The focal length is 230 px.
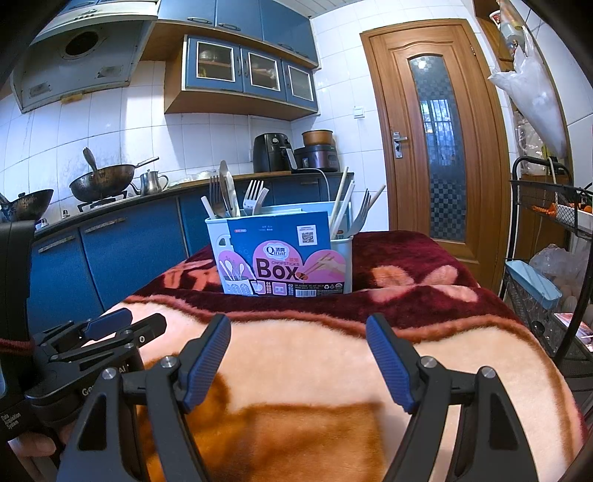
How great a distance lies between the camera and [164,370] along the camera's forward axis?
0.066 meters

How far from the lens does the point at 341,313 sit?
0.236 meters

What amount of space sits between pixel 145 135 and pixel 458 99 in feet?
6.134

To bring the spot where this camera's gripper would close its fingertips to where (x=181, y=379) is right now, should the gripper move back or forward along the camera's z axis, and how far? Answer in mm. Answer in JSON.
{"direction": "back", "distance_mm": 64}

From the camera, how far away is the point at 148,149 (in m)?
0.965

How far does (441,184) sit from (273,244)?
4.543 feet

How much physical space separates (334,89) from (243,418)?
6.262 feet

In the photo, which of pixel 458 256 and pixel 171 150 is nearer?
pixel 171 150

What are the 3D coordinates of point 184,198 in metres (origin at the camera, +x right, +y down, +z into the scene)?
(-0.410, -0.216, 0.737)

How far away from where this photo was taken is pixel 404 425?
100 mm

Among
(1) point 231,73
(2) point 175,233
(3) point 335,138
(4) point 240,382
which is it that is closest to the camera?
(4) point 240,382

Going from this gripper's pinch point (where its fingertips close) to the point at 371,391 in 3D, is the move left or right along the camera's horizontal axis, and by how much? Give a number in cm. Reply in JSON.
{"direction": "right", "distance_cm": 5.1}

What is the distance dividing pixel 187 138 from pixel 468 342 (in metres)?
1.506

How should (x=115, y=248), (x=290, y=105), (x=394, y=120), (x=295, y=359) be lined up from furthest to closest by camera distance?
(x=290, y=105) → (x=394, y=120) → (x=115, y=248) → (x=295, y=359)

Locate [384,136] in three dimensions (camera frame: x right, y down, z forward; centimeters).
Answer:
(59.4, -81.7, 130.1)

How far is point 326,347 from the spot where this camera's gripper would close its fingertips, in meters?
0.077

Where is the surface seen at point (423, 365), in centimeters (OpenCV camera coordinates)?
(4.8, 4.1, 6.9)

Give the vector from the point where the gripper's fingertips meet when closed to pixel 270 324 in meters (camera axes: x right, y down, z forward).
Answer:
(-0.029, 0.034, 0.103)

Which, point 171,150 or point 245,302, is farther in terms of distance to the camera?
point 171,150

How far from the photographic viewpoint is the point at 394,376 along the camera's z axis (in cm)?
7.5

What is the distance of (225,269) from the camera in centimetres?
30.3

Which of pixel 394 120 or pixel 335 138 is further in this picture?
pixel 335 138

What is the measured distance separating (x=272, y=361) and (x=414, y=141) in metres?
1.525

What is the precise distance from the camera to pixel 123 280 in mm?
597

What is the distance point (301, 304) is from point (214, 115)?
4.893ft

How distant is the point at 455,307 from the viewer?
20.4cm

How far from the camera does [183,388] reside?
0.207 feet
